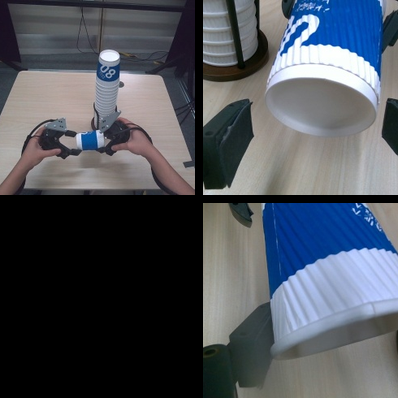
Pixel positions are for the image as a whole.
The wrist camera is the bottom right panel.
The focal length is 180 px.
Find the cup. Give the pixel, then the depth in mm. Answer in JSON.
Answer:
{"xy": [329, 255], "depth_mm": 55}

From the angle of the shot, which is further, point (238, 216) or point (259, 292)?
point (259, 292)

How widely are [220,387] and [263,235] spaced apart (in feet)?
0.636

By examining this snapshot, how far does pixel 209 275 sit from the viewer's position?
0.671 ft

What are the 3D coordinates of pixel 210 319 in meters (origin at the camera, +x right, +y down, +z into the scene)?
(-0.088, 0.019, 0.189)

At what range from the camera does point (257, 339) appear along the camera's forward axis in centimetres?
6.4

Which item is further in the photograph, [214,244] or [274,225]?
[214,244]

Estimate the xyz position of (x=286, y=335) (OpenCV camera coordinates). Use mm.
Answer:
(-4, 11, 56)

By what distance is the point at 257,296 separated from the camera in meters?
0.192

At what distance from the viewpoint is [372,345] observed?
0.165 m

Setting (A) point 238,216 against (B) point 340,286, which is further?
(A) point 238,216

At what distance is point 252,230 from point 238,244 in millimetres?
24

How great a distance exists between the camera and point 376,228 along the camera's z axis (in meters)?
0.062

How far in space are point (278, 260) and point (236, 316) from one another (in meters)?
0.138

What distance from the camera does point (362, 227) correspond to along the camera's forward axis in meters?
0.059

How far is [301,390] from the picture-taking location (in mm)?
160

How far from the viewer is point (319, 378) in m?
0.161
